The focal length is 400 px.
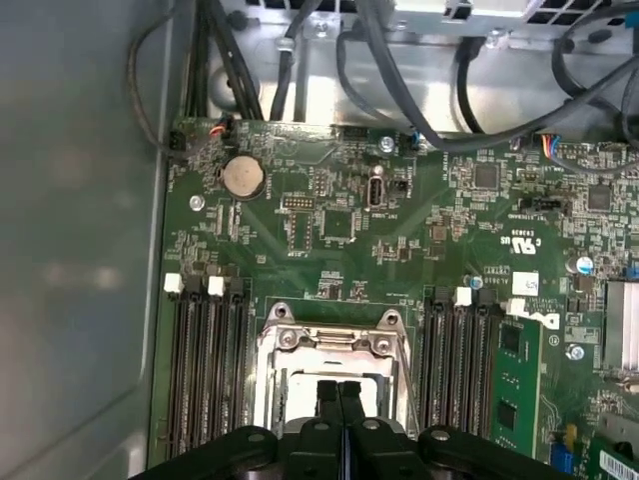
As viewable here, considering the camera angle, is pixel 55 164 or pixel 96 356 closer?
pixel 55 164

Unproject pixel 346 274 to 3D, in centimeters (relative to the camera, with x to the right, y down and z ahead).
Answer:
(1.5, 1.5, 20.0)

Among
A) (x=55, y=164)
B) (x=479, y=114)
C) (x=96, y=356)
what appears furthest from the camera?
(x=479, y=114)

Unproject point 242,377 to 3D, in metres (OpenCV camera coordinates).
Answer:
(-0.037, 0.066, 0.197)

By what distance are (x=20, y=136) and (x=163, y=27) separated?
0.110 m

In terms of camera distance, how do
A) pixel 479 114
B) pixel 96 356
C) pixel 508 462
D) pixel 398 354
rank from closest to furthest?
pixel 508 462 < pixel 96 356 < pixel 398 354 < pixel 479 114

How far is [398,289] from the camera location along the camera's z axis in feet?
0.653

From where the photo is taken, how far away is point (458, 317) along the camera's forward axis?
19.5cm

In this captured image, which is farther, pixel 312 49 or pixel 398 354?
pixel 312 49

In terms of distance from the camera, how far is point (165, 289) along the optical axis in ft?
0.597

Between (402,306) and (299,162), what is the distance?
8.9cm

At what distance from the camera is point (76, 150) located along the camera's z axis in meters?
0.131

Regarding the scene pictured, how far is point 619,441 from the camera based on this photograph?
16.2 centimetres

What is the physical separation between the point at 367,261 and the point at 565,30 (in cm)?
16.5

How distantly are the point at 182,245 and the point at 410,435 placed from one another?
0.486 feet

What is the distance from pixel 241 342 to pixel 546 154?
6.73 inches

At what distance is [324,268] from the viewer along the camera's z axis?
20.0cm

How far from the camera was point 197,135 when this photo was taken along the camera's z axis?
0.667ft

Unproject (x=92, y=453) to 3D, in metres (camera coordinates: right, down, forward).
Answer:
(-0.088, 0.082, 0.154)

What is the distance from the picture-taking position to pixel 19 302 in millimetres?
111

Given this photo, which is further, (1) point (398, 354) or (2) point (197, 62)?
(2) point (197, 62)

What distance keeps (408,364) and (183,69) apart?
0.639 feet

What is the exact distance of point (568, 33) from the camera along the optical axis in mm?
203
